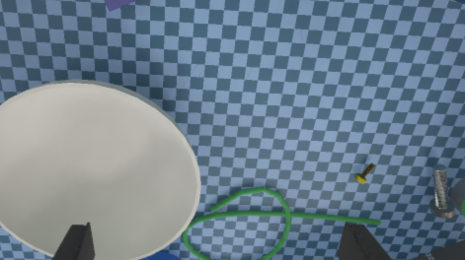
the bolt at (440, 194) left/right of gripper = right
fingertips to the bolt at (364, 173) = 23.8 cm
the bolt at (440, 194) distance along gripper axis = 15.1 cm
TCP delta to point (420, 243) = 22.8 cm to the right / 19.3 cm down / 16.4 cm forward
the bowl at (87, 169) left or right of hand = left
